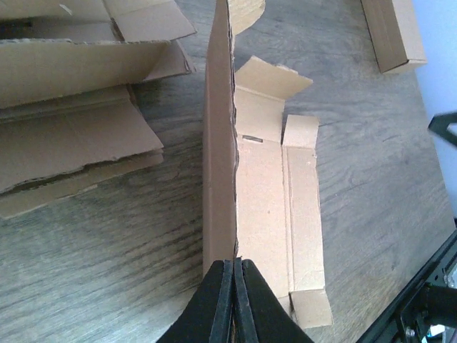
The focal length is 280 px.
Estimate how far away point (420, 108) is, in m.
0.630
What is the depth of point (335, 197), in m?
0.400
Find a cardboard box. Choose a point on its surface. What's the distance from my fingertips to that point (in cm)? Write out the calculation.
Where the fingertips would meet: at (233, 275), depth ≈ 9.5 cm
Cardboard box: at (390, 18), depth ≈ 50.2 cm
Ahead = object depth − fingertip depth = 50.2 − 9.5 = 40.7 cm
Right of the fingertips ≈ 28.9 cm
Down from the fingertips ≈ -31.7 cm
Distance = √(ahead² + right² + down²) = √(40.7² + 28.9² + (-31.7)²) = 59.1 cm
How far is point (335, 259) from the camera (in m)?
0.379
